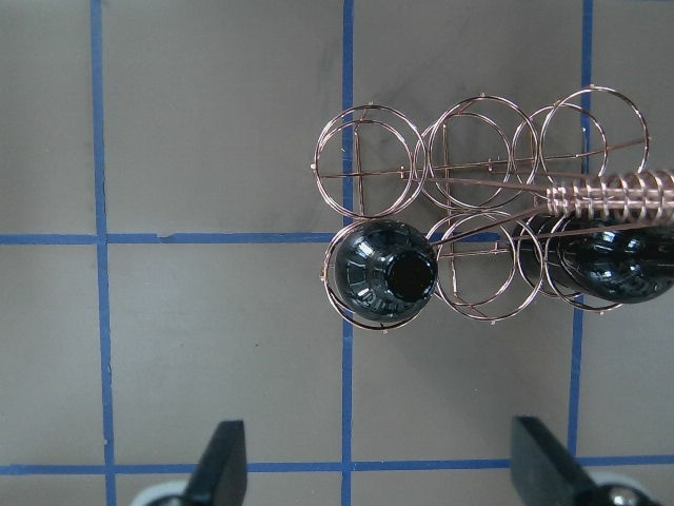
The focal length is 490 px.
- How far does the spot at 351,252 lie from the point of view of this shot?
- 33.3 centimeters
- What is the distance between the camera and the spot at 8,415?
- 49.3 centimeters
- distance from the spot at 220,261 to the spot at 95,276?
- 12.5 centimeters
- Need depth of the spot at 220,261 from the camera.
- 48.7 centimeters
